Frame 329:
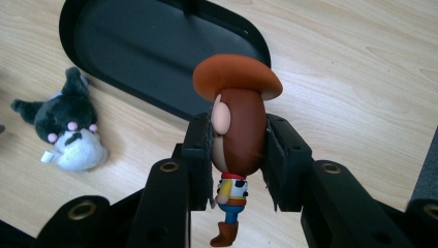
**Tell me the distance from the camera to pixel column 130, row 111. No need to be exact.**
314 mm

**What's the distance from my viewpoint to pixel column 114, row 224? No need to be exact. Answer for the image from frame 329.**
63 mm

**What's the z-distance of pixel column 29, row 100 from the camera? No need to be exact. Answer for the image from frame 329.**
323 mm

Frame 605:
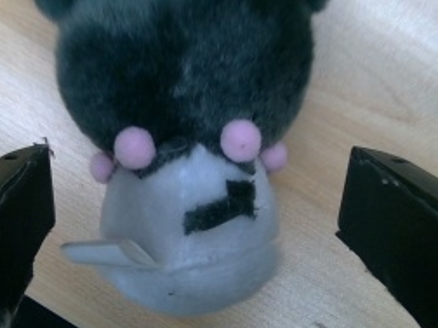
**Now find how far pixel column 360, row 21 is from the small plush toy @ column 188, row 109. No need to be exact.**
78 mm

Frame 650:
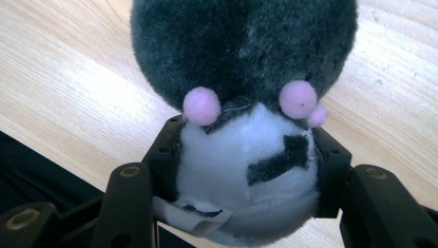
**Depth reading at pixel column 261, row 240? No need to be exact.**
76 mm

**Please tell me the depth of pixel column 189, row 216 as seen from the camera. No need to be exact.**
70 mm

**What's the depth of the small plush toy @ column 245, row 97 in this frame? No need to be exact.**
67 mm

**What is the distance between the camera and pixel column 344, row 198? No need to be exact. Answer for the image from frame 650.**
74 mm

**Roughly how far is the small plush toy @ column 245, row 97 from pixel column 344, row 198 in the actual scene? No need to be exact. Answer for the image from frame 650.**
47 mm

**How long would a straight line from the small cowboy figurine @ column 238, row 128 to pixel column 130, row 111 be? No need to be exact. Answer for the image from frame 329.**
260 mm

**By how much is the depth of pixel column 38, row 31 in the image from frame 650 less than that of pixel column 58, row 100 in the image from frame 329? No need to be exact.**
98 mm

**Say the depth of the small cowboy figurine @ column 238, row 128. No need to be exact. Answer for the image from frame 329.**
91 mm

